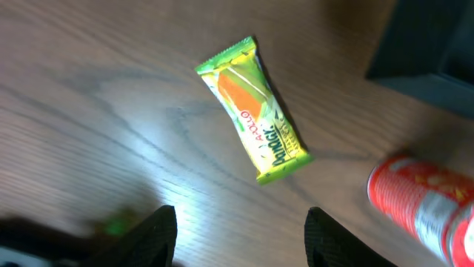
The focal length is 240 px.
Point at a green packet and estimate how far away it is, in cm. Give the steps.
Pixel: (231, 73)
Edges: (222, 51), (290, 173)
Apparent span = sqrt((290 - 222)^2 + (173 - 51)^2) = 140 px
True span ≈ 12.8 cm
Depth = focal length * true span / apparent span = 240 * 12.8 / 140 = 21.9 cm
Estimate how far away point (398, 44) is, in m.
0.207
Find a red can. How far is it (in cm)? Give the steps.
Pixel: (422, 193)
Edges: (410, 234), (457, 174)
Apparent span = sqrt((457 - 410)^2 + (234 - 174)^2) = 76 px
True span ≈ 5.9 cm
Depth = focal length * true span / apparent span = 240 * 5.9 / 76 = 18.6 cm
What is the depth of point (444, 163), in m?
0.253
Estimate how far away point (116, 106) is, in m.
0.229
